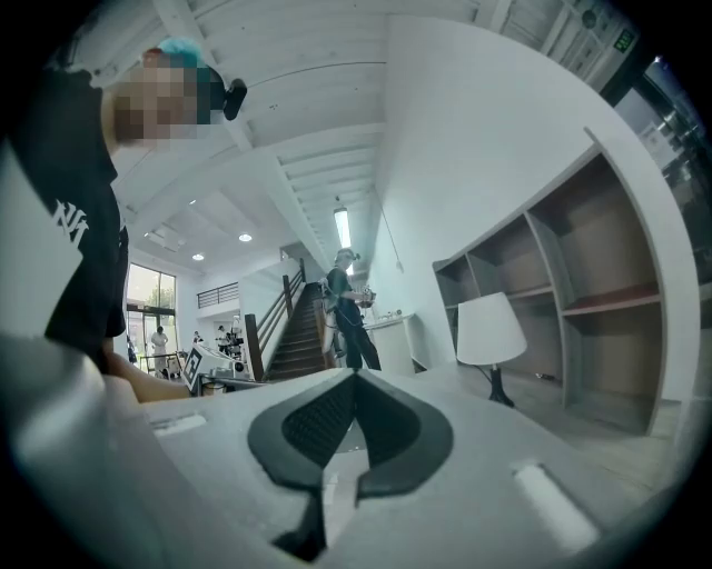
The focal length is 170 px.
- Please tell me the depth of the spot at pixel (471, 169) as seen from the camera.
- Approximately 0.58 metres.
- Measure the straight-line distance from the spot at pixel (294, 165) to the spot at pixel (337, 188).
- Approximately 0.74 metres.
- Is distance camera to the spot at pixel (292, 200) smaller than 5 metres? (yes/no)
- Yes.
